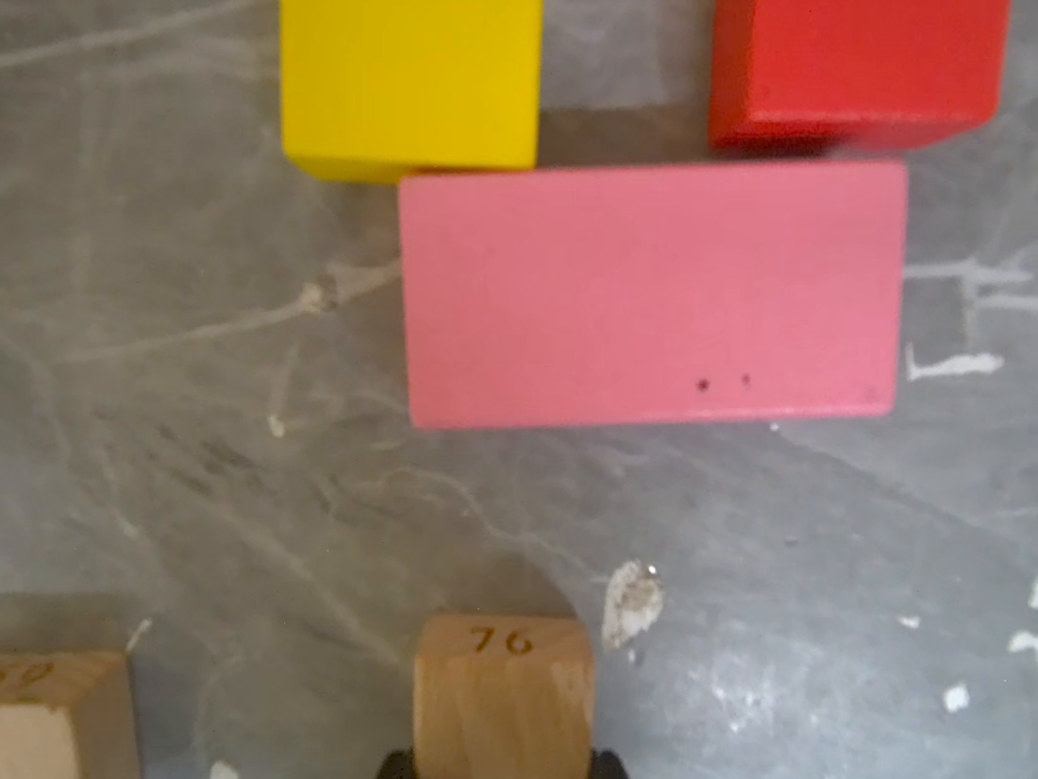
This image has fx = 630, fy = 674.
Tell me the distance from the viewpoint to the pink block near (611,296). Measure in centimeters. 7.6
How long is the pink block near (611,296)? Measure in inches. 2.3
